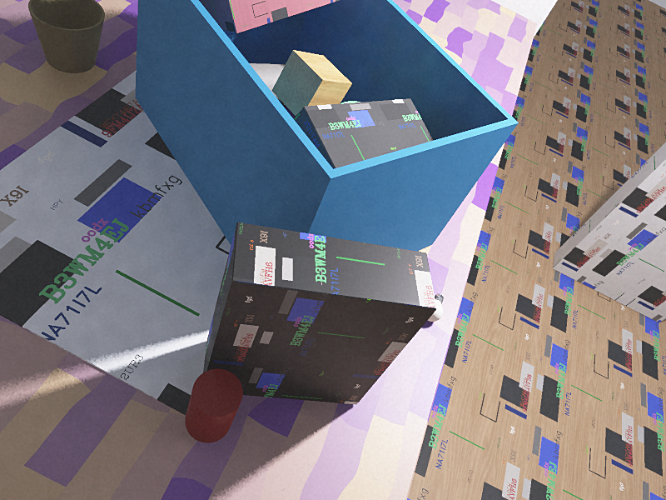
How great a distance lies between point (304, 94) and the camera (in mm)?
615

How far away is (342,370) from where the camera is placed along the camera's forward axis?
0.520m

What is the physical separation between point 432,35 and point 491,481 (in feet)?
3.764

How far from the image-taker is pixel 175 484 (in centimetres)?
49.1

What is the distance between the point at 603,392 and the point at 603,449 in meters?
0.201

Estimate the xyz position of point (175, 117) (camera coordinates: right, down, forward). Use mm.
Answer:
(-194, -162, 680)

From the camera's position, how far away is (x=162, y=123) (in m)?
0.718

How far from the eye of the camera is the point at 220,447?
522 mm

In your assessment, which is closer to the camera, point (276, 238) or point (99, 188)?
point (276, 238)

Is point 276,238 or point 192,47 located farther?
point 192,47

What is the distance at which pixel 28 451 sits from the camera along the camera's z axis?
0.473m

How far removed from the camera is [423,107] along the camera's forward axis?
0.692 meters

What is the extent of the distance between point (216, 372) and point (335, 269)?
6.03 inches

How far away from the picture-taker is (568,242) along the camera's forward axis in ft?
6.785

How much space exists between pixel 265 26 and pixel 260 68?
0.128m

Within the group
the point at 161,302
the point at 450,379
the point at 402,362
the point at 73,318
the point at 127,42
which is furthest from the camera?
the point at 450,379

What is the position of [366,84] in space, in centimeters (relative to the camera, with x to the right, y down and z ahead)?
(4.6, -22.7, 76.0)
